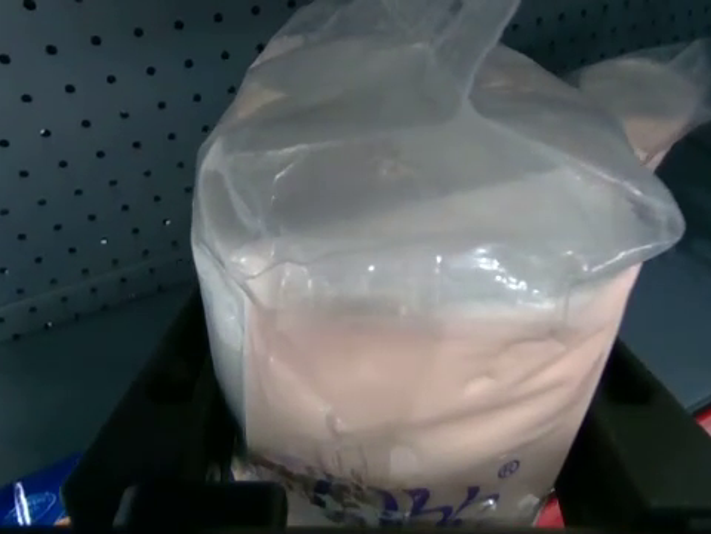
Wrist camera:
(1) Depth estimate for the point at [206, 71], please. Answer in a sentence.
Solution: That's 13.3 inches.
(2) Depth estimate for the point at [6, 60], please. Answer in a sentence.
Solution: That's 11.1 inches.
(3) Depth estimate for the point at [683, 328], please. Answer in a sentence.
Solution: That's 17.8 inches.
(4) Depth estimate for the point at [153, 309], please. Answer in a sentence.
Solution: That's 17.6 inches.
